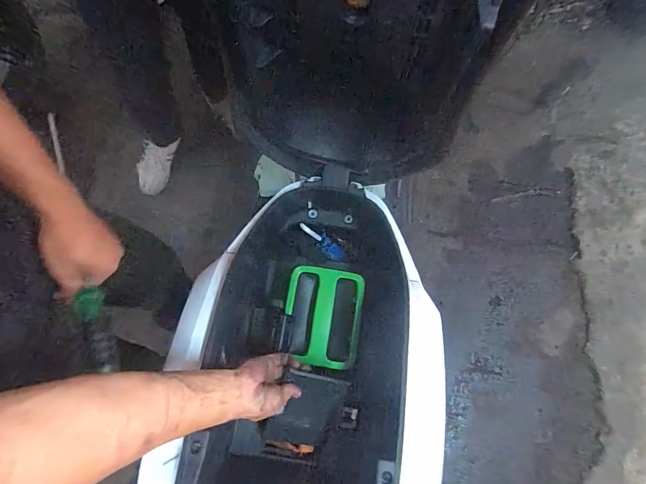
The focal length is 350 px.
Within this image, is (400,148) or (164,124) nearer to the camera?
(400,148)

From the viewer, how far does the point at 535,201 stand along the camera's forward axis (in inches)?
48.63

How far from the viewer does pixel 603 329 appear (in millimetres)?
1116

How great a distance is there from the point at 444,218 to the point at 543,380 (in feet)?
1.994

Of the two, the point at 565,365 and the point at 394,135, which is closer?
the point at 394,135

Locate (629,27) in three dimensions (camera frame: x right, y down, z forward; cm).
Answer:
(109.0, -76.6, 125.7)

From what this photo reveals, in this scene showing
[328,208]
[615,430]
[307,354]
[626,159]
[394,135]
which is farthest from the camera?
[626,159]

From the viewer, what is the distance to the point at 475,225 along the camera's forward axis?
1.262 metres

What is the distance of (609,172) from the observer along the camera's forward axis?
1.220 metres

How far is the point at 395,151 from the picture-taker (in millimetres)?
608

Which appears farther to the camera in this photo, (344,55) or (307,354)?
(307,354)

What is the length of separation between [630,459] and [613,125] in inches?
42.79

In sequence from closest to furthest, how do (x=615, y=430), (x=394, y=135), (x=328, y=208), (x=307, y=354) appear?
(x=394, y=135), (x=307, y=354), (x=328, y=208), (x=615, y=430)

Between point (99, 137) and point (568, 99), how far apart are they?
164.1 cm

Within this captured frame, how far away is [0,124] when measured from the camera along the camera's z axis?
328 mm

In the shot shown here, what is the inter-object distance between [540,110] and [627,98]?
302mm

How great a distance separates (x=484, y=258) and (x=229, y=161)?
38.00 inches

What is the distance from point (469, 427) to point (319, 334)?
0.787 m

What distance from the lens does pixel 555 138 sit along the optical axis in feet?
4.138

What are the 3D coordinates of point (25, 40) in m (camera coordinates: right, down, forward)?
(-0.926, -0.628, 1.095)

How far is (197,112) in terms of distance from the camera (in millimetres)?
1177

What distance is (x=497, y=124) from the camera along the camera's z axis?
4.128 feet

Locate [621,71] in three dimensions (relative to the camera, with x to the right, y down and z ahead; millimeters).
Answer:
(1064, -609, 1258)
